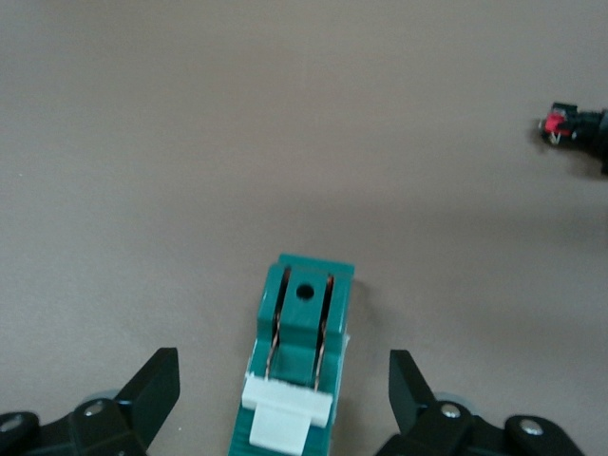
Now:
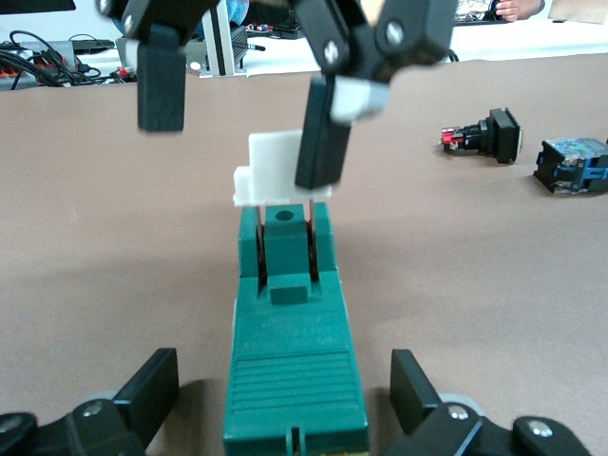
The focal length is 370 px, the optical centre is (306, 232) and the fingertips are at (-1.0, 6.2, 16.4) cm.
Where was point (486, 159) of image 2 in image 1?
[590, 161]
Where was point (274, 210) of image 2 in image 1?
[296, 280]
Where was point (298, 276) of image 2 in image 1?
[304, 355]
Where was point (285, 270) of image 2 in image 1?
[295, 344]
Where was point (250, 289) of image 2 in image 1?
[262, 354]
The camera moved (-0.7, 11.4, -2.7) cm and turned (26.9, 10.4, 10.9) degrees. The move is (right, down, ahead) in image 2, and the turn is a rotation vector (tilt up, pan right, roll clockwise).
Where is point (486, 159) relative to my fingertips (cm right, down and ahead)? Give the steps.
In image 1: (590, 161)
Lens distortion: small
Without the rotation = (590, 161) rotated by (-26.9, -10.4, -10.9) degrees = (493, 294)
Parallax in y = 294 - 159 = 135 px
Pixels from centre = 294 - 232 = 62 px
Depth = (focal length · move down - pixels from centre · move ahead) / parallax = (370 · 11.4 - 62 · (-2.7)) / 135 = (4218 - (-167.4)) / 135 = 4385.4 / 135 = 32.5 cm
Right of the camera ≈ 16.0 cm
Down from the camera ≈ -6.5 cm
From the fingertips = (right, down, depth) - fingertips = (16.0, -6.5, 32.5) - (-1.0, 6.2, 16.4) = (17.0, -12.7, 16.1) cm
If I closed now, would that point be between the fingertips? no
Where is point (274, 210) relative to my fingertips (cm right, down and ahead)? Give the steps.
In image 1: (296, 280)
Lens distortion: small
Without the rotation = (296, 280) rotated by (-26.9, -10.4, -10.9) degrees = (249, 496)
Parallax in y = 496 - 210 = 286 px
Pixels from centre = 496 - 232 = 264 px
Depth = (focal length · move down - pixels from centre · move ahead) / parallax = (370 · 11.4 - 264 · (-2.7)) / 286 = (4218 - (-712.8)) / 286 = 4930.8 / 286 = 17.2 cm
Right of the camera = (x - centre x) · depth / focal length = (274 - 306) · 17.2 / 370 = -1.5 cm
Down from the camera = (y - centre y) · depth / focal length = (210 - 232) · 17.2 / 370 = -1.0 cm
From the fingertips = (right, down, depth) - fingertips = (-1.5, -1.0, 17.2) - (-1.0, 6.2, 16.4) = (-0.5, -7.2, 0.8) cm
If I closed now, would that point be between the fingertips? no
